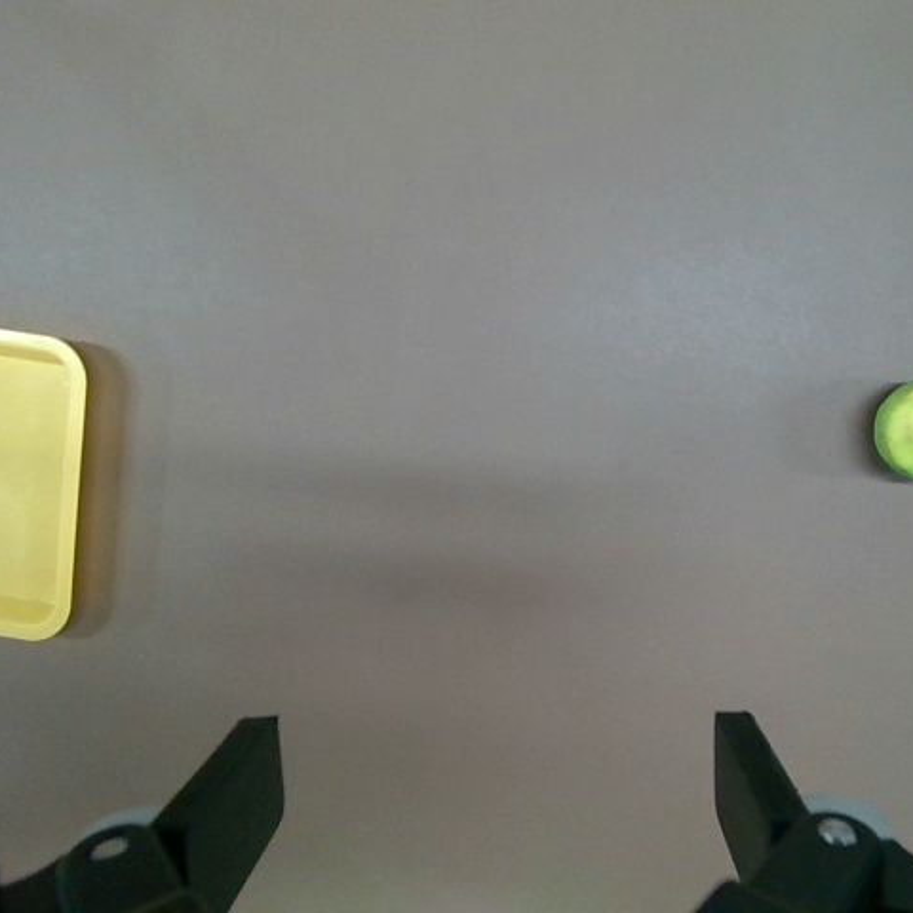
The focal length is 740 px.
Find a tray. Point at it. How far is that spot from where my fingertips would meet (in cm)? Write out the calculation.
Where the fingertips would meet: at (498, 727), depth ≈ 16.4 cm
Tray: at (6, 388), depth ≈ 63.6 cm
Ahead = object depth - fingertip depth = 63.6 - 16.4 = 47.2 cm
Right of the fingertips ≈ -46.1 cm
Down from the fingertips ≈ -12.1 cm
Straight-line distance = sqrt(ahead^2 + right^2 + down^2) = sqrt(47.2^2 + (-46.1)^2 + (-12.1)^2) = 67.1 cm
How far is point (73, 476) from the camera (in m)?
0.61
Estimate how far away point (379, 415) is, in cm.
62.0
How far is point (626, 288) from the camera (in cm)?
59.6
